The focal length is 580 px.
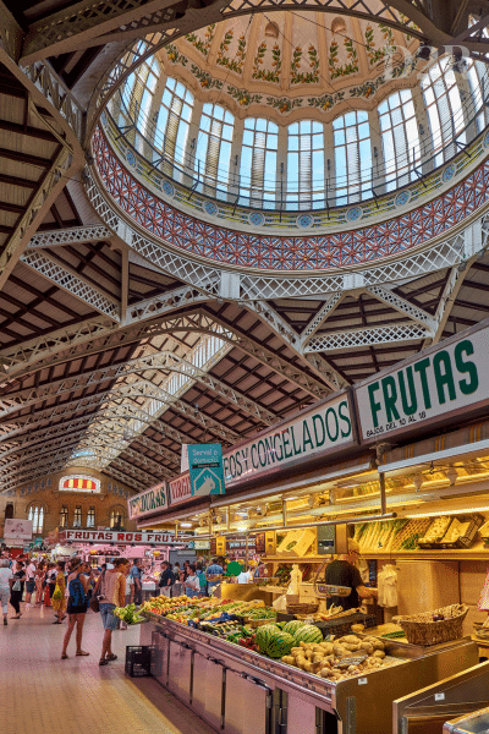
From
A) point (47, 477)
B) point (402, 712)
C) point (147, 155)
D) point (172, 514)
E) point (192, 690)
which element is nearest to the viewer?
point (402, 712)

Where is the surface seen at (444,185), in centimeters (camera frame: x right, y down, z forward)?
(515, -468, 1494)

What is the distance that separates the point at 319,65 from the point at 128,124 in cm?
732

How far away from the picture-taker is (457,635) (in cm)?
434

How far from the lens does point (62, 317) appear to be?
51.0ft

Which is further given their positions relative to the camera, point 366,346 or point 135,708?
point 366,346

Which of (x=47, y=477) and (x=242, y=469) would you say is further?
(x=47, y=477)

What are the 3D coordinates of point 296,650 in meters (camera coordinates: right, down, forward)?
(0.42, 2.27, 4.64)

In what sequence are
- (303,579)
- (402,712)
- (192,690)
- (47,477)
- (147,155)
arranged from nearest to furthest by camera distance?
(402,712) < (192,690) < (303,579) < (147,155) < (47,477)

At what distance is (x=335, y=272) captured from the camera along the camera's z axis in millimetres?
16484

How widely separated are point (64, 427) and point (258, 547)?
22118 millimetres

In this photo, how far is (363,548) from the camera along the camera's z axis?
7.10 meters

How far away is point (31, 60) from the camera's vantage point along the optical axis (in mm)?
5965

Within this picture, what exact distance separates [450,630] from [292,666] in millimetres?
1222

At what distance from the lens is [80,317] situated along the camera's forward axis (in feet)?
51.2

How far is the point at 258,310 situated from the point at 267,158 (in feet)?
19.4

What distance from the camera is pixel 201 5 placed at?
219 inches

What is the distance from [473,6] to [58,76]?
193 inches

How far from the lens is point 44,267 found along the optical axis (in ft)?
41.5

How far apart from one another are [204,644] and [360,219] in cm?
1368

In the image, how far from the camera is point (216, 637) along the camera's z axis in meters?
6.02

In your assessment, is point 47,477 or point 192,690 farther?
point 47,477

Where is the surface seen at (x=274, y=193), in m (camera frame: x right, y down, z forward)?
(0.97, -5.59, 18.72)
